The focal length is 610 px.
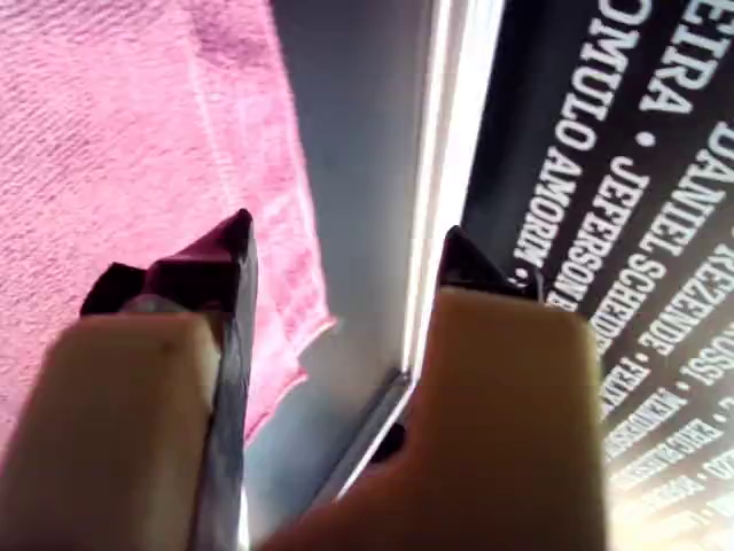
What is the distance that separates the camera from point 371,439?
660 millimetres
